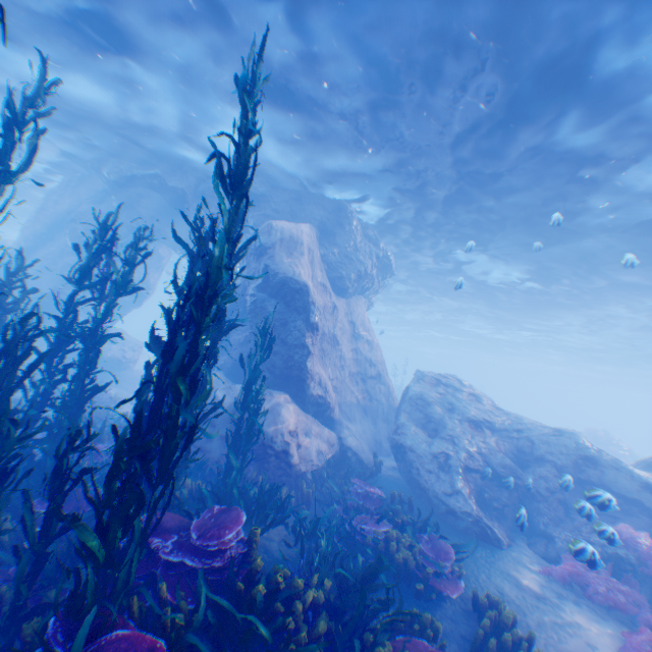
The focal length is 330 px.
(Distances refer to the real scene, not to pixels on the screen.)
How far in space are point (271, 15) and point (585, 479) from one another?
54.1ft

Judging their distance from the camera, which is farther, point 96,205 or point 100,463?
point 96,205

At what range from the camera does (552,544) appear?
900 cm

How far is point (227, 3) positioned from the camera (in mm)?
8102

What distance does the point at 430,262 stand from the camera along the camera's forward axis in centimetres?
2147

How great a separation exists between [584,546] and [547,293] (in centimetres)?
1968

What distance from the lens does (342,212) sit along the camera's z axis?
1620 centimetres

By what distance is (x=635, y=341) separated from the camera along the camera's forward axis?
2848 cm

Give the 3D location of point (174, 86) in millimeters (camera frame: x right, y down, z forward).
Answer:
(-5217, -8274, 11242)

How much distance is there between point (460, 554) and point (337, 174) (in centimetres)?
1395

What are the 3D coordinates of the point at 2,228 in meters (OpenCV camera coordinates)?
(-44.28, -13.32, 44.62)

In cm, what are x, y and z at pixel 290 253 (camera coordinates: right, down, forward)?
(-137, -283, 1269)

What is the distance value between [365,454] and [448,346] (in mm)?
50469

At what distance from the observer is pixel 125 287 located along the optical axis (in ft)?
23.6

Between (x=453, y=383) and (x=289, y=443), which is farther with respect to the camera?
(x=453, y=383)

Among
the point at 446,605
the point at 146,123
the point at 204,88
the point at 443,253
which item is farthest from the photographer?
the point at 443,253

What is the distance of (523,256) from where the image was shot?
694 inches

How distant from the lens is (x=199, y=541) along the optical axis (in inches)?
185

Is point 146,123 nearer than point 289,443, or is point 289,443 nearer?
point 289,443

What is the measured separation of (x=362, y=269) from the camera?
16.2 m

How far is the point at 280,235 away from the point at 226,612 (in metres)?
11.3

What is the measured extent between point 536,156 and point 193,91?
11763 mm

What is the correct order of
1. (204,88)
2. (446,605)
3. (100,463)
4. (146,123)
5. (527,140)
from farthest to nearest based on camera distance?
1. (146,123)
2. (204,88)
3. (527,140)
4. (100,463)
5. (446,605)
